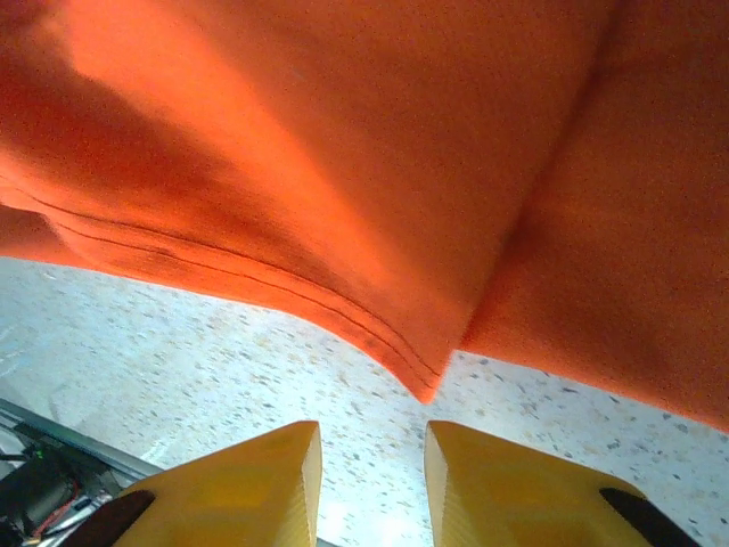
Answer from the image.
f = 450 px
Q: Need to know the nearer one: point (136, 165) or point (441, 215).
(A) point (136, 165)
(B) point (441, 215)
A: (B)
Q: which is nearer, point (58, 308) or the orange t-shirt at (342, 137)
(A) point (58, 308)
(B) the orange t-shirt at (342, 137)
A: (B)
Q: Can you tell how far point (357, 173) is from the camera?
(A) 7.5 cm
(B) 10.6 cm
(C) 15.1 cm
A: (B)
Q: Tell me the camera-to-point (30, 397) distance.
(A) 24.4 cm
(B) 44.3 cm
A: (B)
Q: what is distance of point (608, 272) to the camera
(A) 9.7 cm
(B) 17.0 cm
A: (A)
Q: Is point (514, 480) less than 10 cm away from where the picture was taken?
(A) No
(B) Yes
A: (B)
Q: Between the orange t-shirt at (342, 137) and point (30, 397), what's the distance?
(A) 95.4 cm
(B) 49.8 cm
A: (B)
